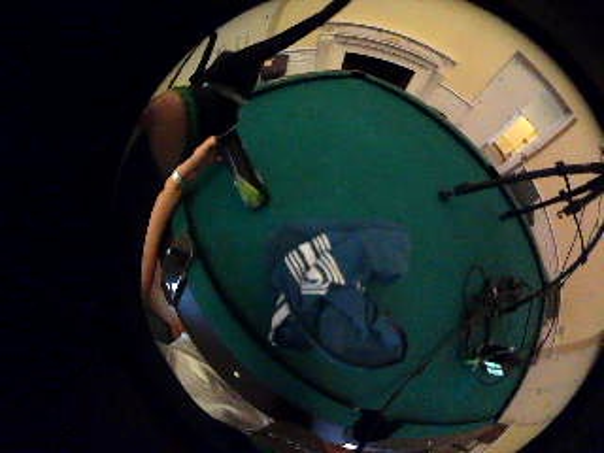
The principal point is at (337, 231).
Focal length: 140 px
Input: I'd like to know the distance between pixel (336, 212) and pixel (223, 242).
(A) 48.3 cm
(B) 24.4 cm
(C) 12.4 cm
(D) 6.3 cm
Output: (B) 24.4 cm
Input: I'd like to know the distance between pixel (321, 168) and pixel (225, 208).
(A) 23.8 cm
(B) 96.1 cm
(C) 47.8 cm
(D) 193.2 cm
Output: (A) 23.8 cm
Input: I'd like to know the distance between pixel (387, 304) and pixel (408, 331).
(A) 18.0 cm
(B) 3.7 cm
(C) 39.5 cm
(D) 8.2 cm
Output: (D) 8.2 cm
Input: please estimate depth for pixel (225, 208)
(A) 49.5 cm
(B) 26.0 cm
(C) 13.7 cm
(D) 94.0 cm
Output: (B) 26.0 cm
Input: Depth of pixel (223, 242) from the viewer?
(A) 11.7 cm
(B) 49.8 cm
(C) 24.1 cm
Output: (C) 24.1 cm
